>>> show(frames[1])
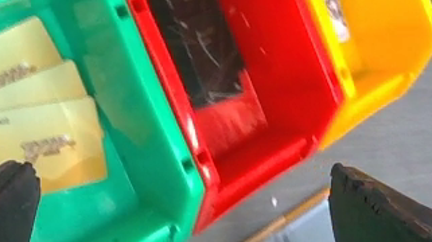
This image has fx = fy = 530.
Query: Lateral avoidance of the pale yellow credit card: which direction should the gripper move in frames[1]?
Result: right
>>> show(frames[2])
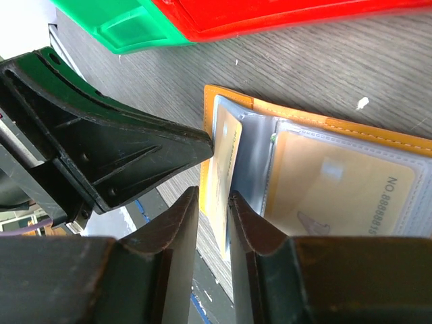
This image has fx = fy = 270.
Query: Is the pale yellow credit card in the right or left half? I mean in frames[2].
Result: right
